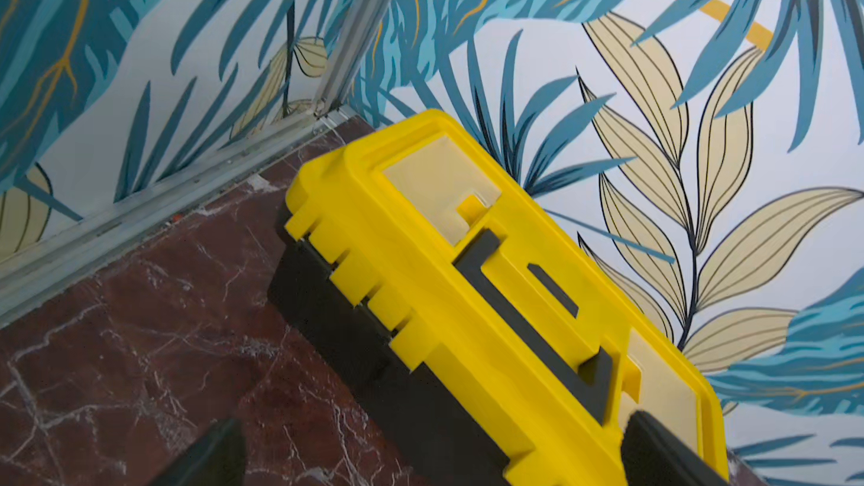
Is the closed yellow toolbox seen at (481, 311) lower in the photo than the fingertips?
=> No.
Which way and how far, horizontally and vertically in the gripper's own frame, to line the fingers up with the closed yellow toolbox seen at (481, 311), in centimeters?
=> It's 3 centimeters to the right and 7 centimeters down in the gripper's frame.
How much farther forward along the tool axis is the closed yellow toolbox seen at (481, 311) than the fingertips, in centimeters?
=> About 12 centimeters.
